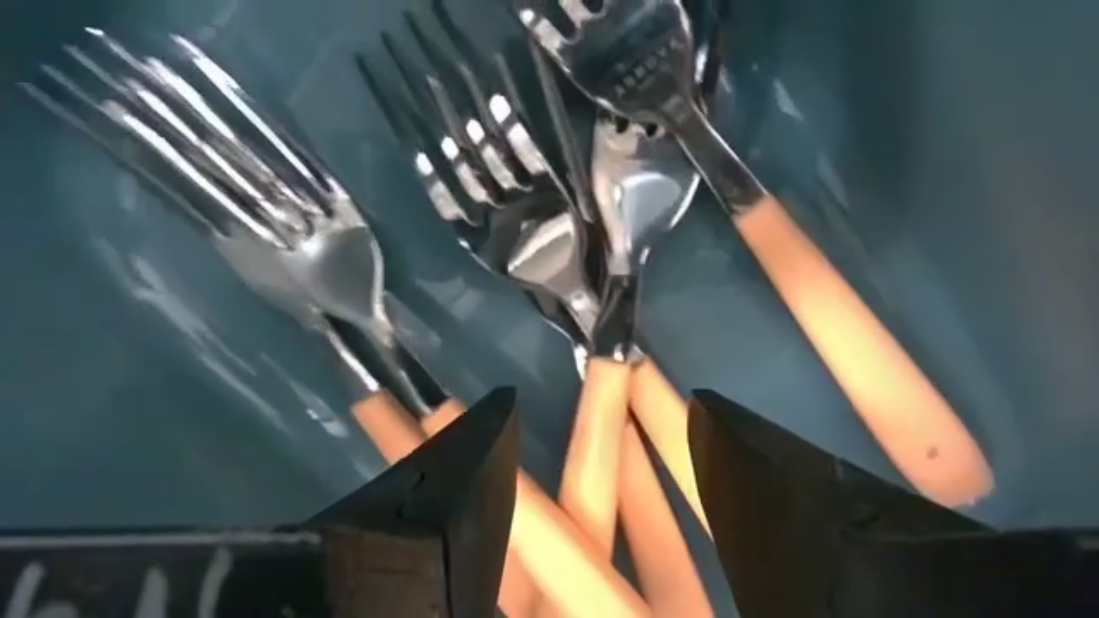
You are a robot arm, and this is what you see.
[request] How far is the orange handle at x=905, y=412 from where the picture was taken?
[reply] Around 0.133 m.
[request] i wonder if the orange handle at x=905, y=412 is wider than 0.04 m
True or false?
[reply] False.
[request] Compute the norm of the vector from the orange handle at x=905, y=412 to the fork at x=181, y=127.
[reply] They're about 0.182 m apart.
